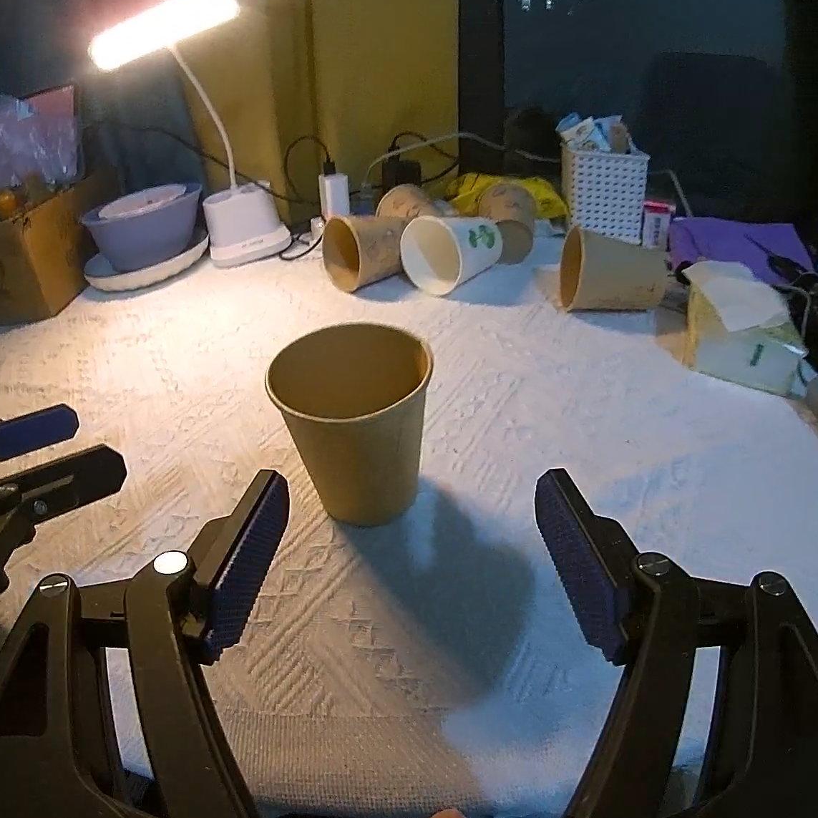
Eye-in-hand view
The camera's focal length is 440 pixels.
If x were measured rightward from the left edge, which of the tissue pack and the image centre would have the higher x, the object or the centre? The object
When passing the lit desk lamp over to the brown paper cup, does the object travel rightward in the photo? Yes
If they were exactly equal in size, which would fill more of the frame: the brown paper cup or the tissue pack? The brown paper cup
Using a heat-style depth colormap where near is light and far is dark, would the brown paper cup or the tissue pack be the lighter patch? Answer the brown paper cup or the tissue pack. The brown paper cup
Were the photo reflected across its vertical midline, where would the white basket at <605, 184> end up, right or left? Left
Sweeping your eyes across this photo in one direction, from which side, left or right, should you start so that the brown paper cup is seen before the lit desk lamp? Right
